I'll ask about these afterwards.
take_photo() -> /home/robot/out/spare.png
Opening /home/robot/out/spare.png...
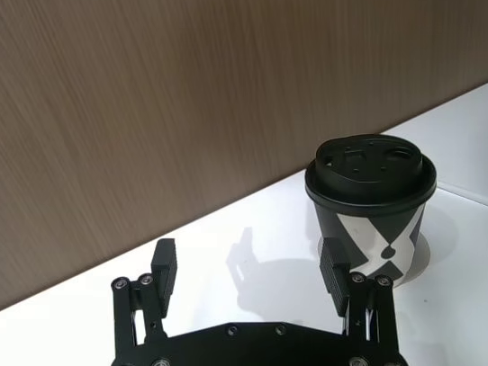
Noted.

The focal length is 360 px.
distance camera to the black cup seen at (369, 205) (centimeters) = 22.2
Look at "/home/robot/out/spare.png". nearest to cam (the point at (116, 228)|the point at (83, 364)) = point at (83, 364)
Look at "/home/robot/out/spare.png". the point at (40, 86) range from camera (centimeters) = 28.9
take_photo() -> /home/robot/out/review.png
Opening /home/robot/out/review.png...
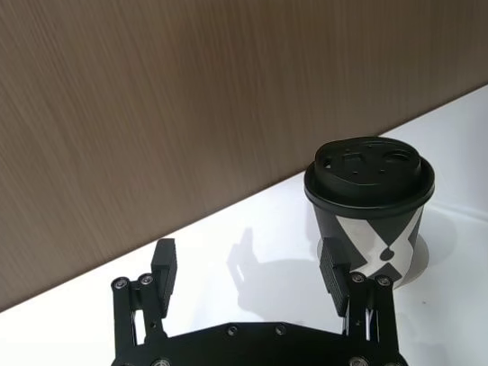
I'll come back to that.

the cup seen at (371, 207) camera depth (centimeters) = 22.2
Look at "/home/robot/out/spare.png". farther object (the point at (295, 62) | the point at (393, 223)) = point at (295, 62)
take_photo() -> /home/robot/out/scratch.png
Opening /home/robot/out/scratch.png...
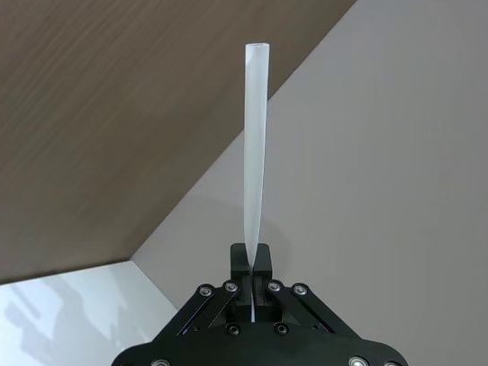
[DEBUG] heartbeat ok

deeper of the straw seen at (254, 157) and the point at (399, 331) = point at (399, 331)
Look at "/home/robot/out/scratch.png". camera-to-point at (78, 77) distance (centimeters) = 30.2
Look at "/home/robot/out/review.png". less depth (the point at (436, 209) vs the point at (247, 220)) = point at (436, 209)
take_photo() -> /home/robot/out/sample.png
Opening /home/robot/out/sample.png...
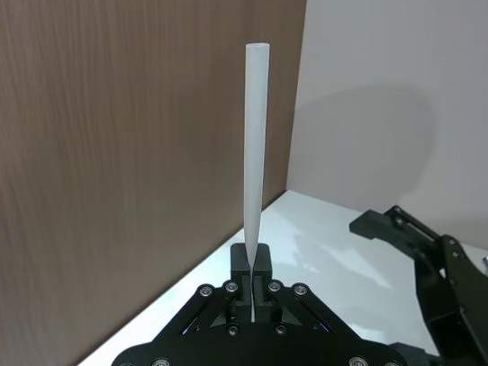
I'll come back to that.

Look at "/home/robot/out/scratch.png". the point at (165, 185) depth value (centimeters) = 62.9
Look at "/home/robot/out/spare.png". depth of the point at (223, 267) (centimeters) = 32.7
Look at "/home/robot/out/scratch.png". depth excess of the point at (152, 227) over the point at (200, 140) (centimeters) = 12.7
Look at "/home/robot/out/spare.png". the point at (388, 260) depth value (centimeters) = 26.2
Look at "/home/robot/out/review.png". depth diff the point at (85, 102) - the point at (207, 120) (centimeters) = -6.5
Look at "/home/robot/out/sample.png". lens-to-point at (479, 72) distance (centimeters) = 54.7
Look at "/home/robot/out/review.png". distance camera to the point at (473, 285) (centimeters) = 26.0
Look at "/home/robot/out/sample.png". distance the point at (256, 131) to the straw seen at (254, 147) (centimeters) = 0.7
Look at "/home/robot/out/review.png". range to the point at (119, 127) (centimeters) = 33.4
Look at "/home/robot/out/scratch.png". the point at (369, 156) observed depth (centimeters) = 66.8
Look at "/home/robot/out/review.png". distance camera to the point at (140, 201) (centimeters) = 37.6
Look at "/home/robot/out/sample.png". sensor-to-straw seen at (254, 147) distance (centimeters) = 14.3
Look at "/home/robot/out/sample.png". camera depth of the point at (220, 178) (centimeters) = 55.4
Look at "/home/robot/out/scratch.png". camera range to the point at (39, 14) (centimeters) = 23.5
